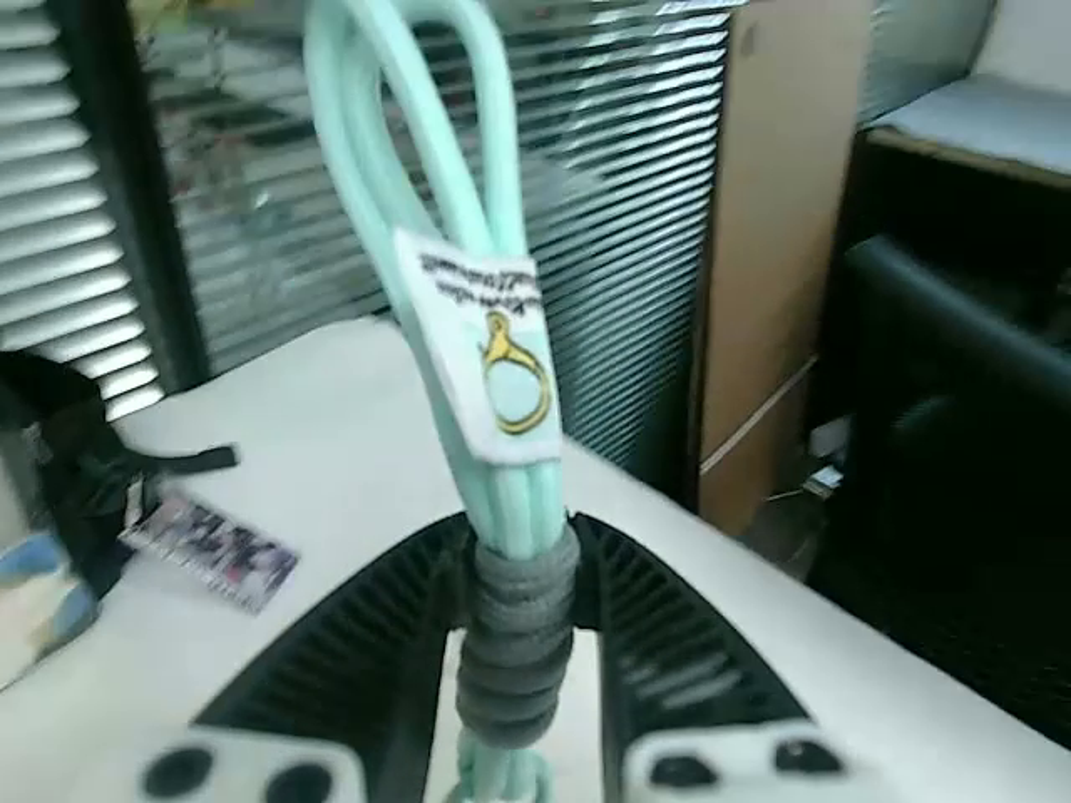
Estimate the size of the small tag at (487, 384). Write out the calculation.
True size ~ 3.1 cm
Endpoints: (464, 253), (502, 462)
Size in the image = sqrt((502 - 464)**2 + (462 - 253)**2) = 212 px
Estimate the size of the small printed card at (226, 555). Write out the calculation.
True size ~ 9.4 cm
Endpoints: (149, 514), (280, 585)
Size in the image = sqrt((280 - 149)**2 + (585 - 514)**2) = 149 px
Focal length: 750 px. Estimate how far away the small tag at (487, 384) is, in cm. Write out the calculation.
Depth = focal length * true size / size in the image = 750 * 3.1 / 212 = 11.0 cm
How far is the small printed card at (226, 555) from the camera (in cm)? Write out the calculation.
Depth = focal length * true size / size in the image = 750 * 9.4 / 149 = 47.3 cm
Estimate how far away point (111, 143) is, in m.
0.54
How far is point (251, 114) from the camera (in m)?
0.61
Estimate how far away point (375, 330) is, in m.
0.73
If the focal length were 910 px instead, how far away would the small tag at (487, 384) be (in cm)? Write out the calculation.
Depth = focal length * true size / size in the image = 910 * 3.1 / 212 = 13.3 cm
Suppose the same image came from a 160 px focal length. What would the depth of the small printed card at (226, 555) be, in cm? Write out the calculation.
Depth = focal length * true size / size in the image = 160 * 9.4 / 149 = 10.1 cm
